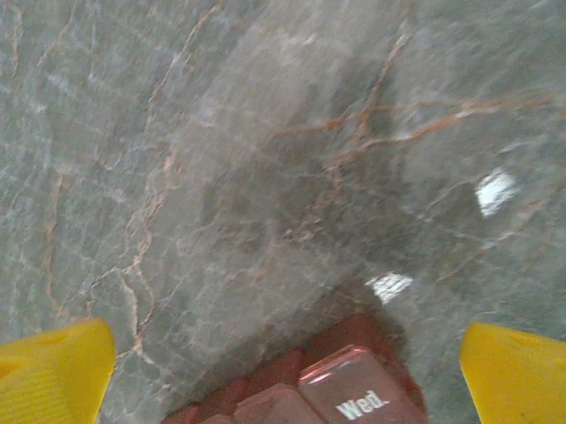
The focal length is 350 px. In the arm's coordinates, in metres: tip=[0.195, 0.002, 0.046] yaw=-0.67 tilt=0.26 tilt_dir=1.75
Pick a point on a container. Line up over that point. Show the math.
Container: pixel (329, 389)
Where the gripper would land: (305, 280)
Error right in the image ≈ 0.011 m
Error up in the image ≈ -0.028 m
Image right, in the arm's axes = (cos(yaw), sin(yaw)) = (cos(-0.67), sin(-0.67)) = (0.784, -0.621)
Image up, in the arm's axes = (-sin(yaw), cos(yaw)) = (0.621, 0.784)
Move = error right * image right + error up * image up = 0.011 * (0.784, -0.621) + (-0.028) * (0.621, 0.784) = (-0.009, -0.029) m
Goal = tip + move = (0.195, 0.002) + (-0.009, -0.029) = (0.186, -0.027) m
Distance to move = sqrt((-0.009)^2 + (-0.029)^2) = 0.030 m
Lined up before the move (within 0.02 m)? 0.030 >= 0.02, so no
